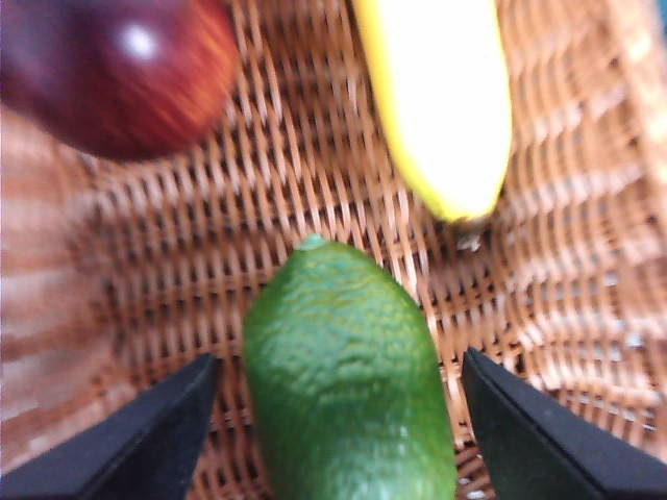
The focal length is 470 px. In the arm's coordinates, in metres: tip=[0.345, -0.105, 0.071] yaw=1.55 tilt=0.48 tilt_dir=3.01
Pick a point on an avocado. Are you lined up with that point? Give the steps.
Avocado: at (344, 386)
Going straight down, the gripper lands at: (345, 364)
Offset right in the image ≈ -0.001 m
Offset up in the image ≈ -0.002 m
Image right, in the arm's axes = (cos(yaw), sin(yaw)) = (cos(1.55), sin(1.55)) = (0.021, 1.000)
Image up, in the arm's axes = (-sin(yaw), cos(yaw)) = (-1.000, 0.021)
Move = offset right * image right + offset up * image up = -0.001 * (0.021, 1.000) + (-0.002) * (-1.000, 0.021) = (0.002, -0.001) m
New position = tip + move = (0.345, -0.105) + (0.002, -0.001) = (0.347, -0.106) m
Distance to move = sqrt(0.002^2 + (-0.001)^2) = 0.002 m
Lined up (within 0.02 m)? 0.002 < 0.02, so yes
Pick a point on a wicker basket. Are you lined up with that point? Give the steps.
Wicker basket: at (584, 261)
Going straight down, the gripper lands at: (345, 364)
Offset right in the image ≈ 0.069 m
Offset up in the image ≈ 0.027 m
Image right, in the arm's axes = (cos(yaw), sin(yaw)) = (cos(1.55), sin(1.55)) = (0.021, 1.000)
Image up, in the arm's axes = (-sin(yaw), cos(yaw)) = (-1.000, 0.021)
Move = offset right * image right + offset up * image up = 0.069 * (0.021, 1.000) + 0.027 * (-1.000, 0.021) = (-0.026, 0.070) m
New position = tip + move = (0.345, -0.105) + (-0.026, 0.070) = (0.319, -0.035) m
Distance to move = sqrt((-0.026)^2 + 0.070^2) = 0.075 m
Lined up (within 0.02 m)? 0.075 >= 0.02, so no
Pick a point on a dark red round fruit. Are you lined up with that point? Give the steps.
Dark red round fruit: at (116, 73)
Going straight down, the gripper lands at: (345, 364)
Offset right in the image ≈ -0.053 m
Offset up in the image ≈ 0.069 m
Image right, in the arm's axes = (cos(yaw), sin(yaw)) = (cos(1.55), sin(1.55)) = (0.021, 1.000)
Image up, in the arm's axes = (-sin(yaw), cos(yaw)) = (-1.000, 0.021)
Move = offset right * image right + offset up * image up = -0.053 * (0.021, 1.000) + 0.069 * (-1.000, 0.021) = (-0.070, -0.052) m
New position = tip + move = (0.345, -0.105) + (-0.070, -0.052) = (0.275, -0.157) m
Distance to move = sqrt((-0.070)^2 + (-0.052)^2) = 0.087 m
Lined up (within 0.02 m)? 0.087 >= 0.02, so no
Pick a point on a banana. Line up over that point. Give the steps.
Banana: at (438, 94)
Going straight down, the gripper lands at: (345, 364)
Offset right in the image ≈ 0.026 m
Offset up in the image ≈ 0.074 m
Image right, in the arm's axes = (cos(yaw), sin(yaw)) = (cos(1.55), sin(1.55)) = (0.021, 1.000)
Image up, in the arm's axes = (-sin(yaw), cos(yaw)) = (-1.000, 0.021)
Move = offset right * image right + offset up * image up = 0.026 * (0.021, 1.000) + 0.074 * (-1.000, 0.021) = (-0.073, 0.028) m
New position = tip + move = (0.345, -0.105) + (-0.073, 0.028) = (0.272, -0.077) m
Distance to move = sqrt((-0.073)^2 + 0.028^2) = 0.078 m
Lined up before the move (within 0.02 m)? 0.078 >= 0.02, so no
